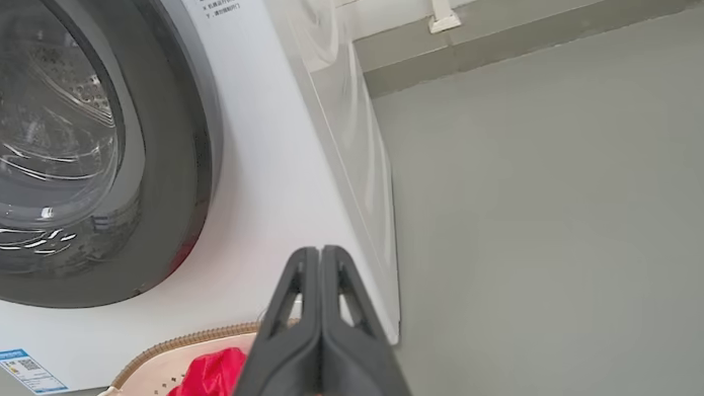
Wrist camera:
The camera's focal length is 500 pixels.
Which of the spot at (84, 91) and the spot at (456, 159) is at the greater distance from the camera?
The spot at (456, 159).
Which of the spot at (666, 158) and the spot at (16, 130) is at the greater distance from the camera?
The spot at (666, 158).
Which of the spot at (536, 90) and the spot at (684, 121) is at the greater distance from the camera?
The spot at (536, 90).
How far does the camera sit from the spot at (454, 268)?
71.8 centimetres.
Between the spot at (684, 121) and the spot at (456, 159), what's the distance?
35.5 centimetres.
what's the real distance the spot at (536, 90) to the spot at (84, 91)
86.6 centimetres.
